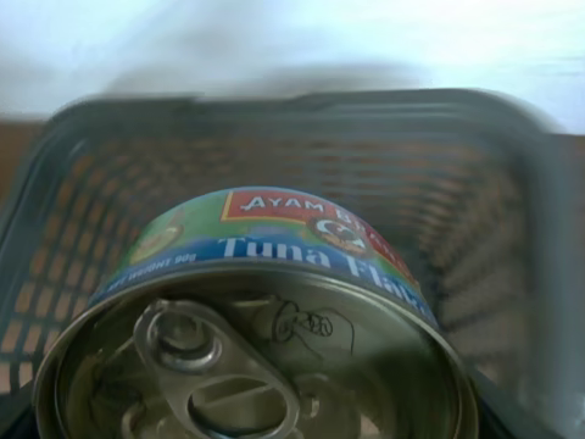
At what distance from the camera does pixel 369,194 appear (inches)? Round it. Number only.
16

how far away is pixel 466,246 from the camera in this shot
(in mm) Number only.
359

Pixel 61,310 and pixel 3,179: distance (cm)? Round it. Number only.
51

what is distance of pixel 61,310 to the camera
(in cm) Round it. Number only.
39

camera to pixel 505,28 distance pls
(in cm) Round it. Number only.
42

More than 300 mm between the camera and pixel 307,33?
Yes

